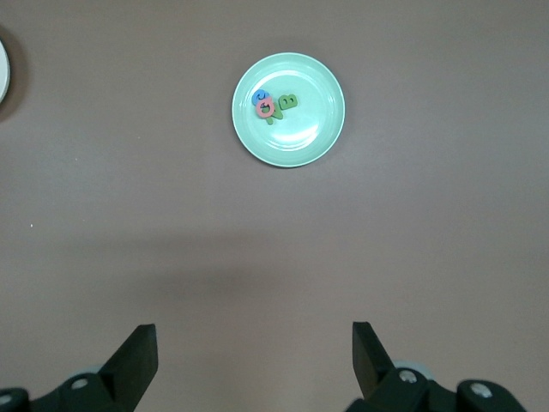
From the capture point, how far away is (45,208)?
616 mm

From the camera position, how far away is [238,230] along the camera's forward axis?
24.31 inches

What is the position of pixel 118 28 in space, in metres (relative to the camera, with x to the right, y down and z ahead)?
(-0.286, -0.324, 0.597)

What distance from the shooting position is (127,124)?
607 mm

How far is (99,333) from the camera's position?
0.631 m

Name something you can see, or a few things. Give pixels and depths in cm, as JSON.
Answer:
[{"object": "mint plate", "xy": [300, 138], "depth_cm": 60.1}]

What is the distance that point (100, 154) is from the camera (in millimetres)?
610

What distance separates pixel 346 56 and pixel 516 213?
430 millimetres

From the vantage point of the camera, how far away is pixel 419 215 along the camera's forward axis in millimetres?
614

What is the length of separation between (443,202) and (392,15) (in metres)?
0.350

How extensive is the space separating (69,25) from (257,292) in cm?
59.7

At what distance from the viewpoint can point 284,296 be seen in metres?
0.624

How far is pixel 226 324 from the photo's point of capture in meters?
0.628

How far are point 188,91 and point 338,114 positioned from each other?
0.275 metres

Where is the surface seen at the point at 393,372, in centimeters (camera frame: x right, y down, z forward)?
(3.8, 5.4, 10.7)
